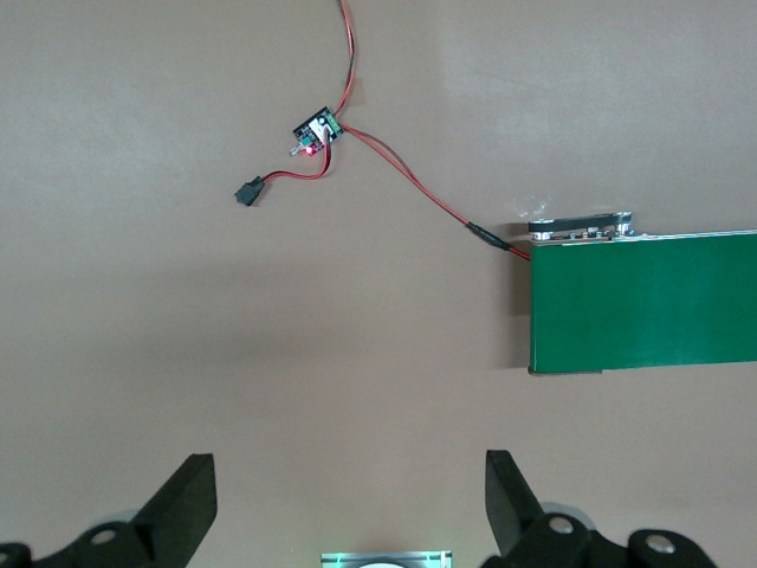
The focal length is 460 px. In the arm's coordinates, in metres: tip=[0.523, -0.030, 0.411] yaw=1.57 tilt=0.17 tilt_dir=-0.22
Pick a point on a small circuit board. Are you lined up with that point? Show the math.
Small circuit board: at (322, 124)
Going straight down, the gripper lands at: (386, 254)
Error right in the picture ≈ -0.071 m
Error up in the picture ≈ 0.154 m
Picture right, in the arm's axes = (cos(yaw), sin(yaw)) = (cos(1.57), sin(1.57)) = (0.001, 1.000)
Picture up, in the arm's axes = (-sin(yaw), cos(yaw)) = (-1.000, 0.001)
Move = error right × picture right + error up × picture up = -0.071 × (0.001, 1.000) + 0.154 × (-1.000, 0.001) = (-0.154, -0.071) m
New position = tip + move = (0.523, -0.030) + (-0.154, -0.071) = (0.369, -0.101) m
Distance to move = √((-0.154)² + (-0.071)²) = 0.170 m
Lined up (within 0.02 m)? 0.170 ≥ 0.02, so no
